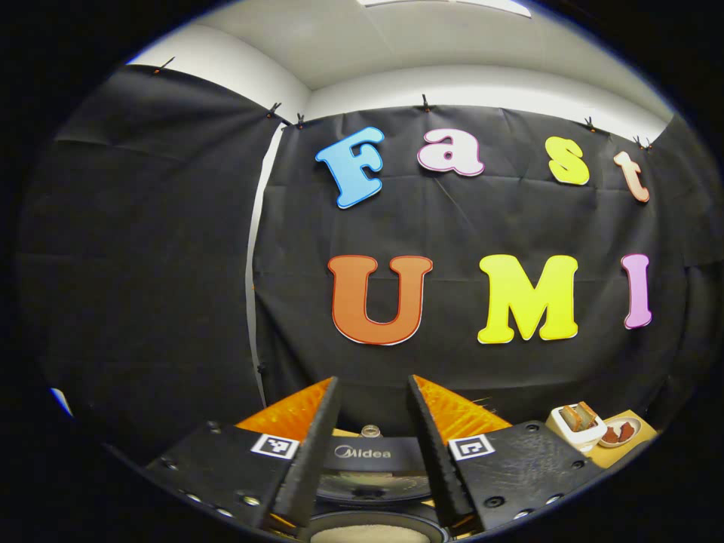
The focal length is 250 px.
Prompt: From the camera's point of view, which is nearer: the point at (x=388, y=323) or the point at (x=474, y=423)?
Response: point at (x=474, y=423)

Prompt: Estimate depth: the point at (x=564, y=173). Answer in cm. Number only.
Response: 57.5

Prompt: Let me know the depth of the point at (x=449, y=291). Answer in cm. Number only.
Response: 67.6

